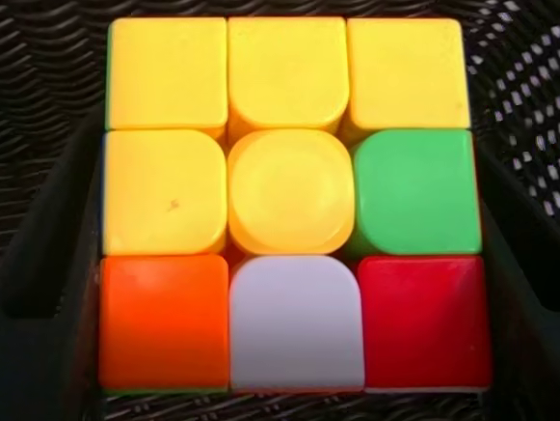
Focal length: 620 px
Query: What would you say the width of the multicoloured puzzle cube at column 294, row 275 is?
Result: About 57 mm.
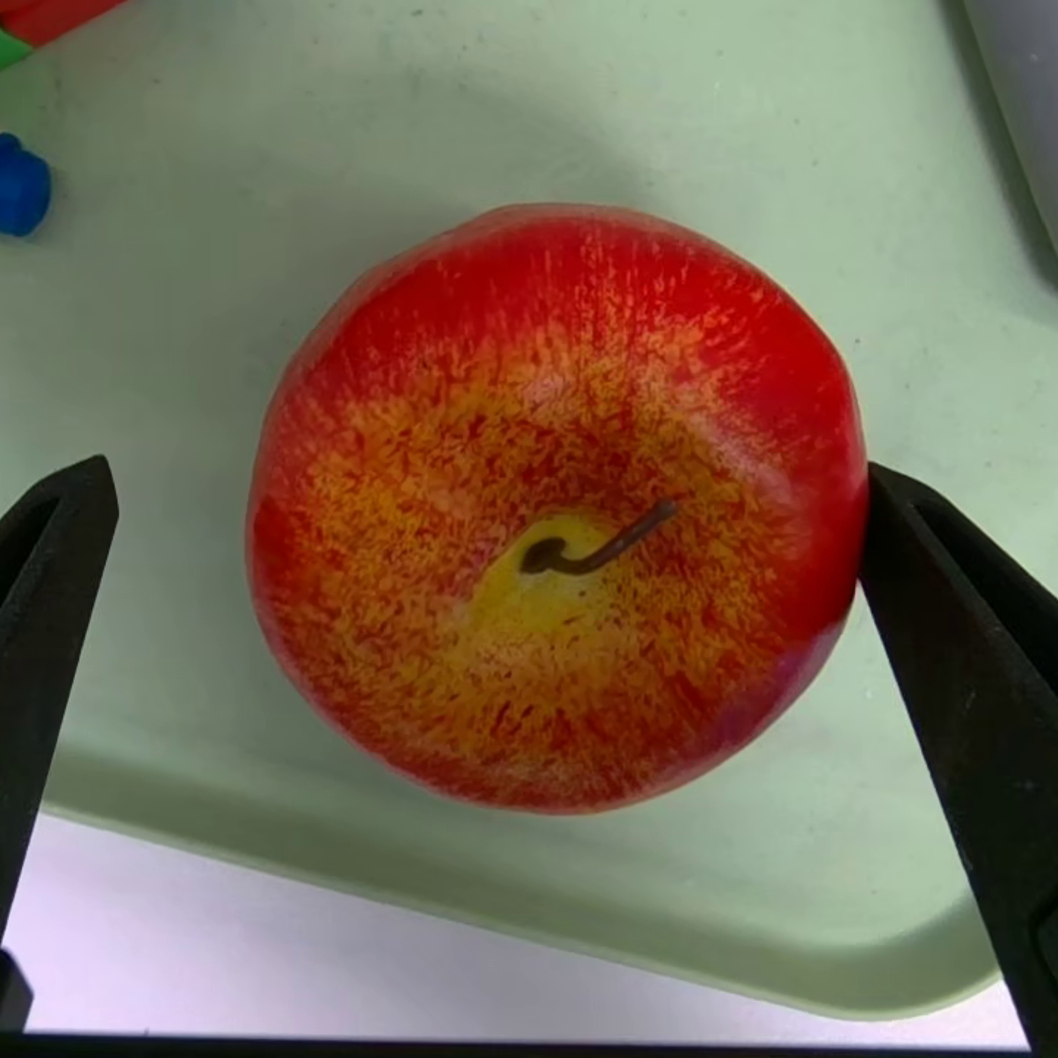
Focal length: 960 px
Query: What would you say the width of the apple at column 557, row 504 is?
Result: About 69 mm.
